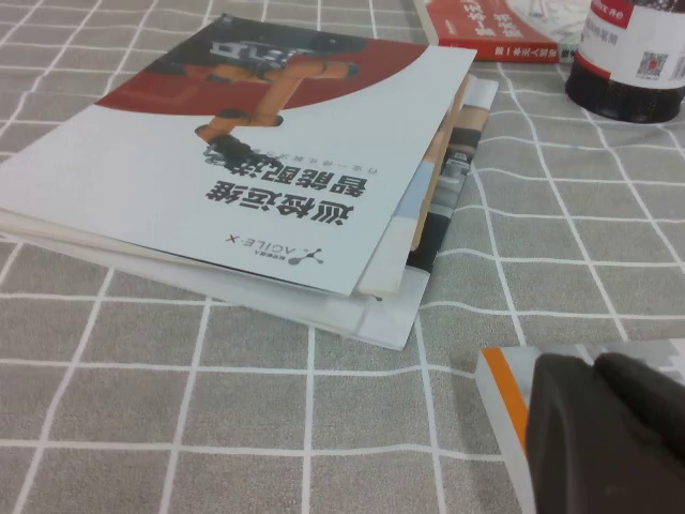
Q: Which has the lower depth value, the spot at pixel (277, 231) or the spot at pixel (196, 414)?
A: spot at pixel (196, 414)
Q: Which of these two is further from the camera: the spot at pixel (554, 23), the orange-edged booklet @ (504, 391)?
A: spot at pixel (554, 23)
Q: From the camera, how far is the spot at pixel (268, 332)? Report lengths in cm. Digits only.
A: 28.8
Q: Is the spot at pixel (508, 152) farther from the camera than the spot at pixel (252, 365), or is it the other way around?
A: spot at pixel (508, 152)
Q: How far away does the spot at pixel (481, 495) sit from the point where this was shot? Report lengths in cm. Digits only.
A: 23.5
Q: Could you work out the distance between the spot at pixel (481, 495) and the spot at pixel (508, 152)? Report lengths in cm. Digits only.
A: 24.2
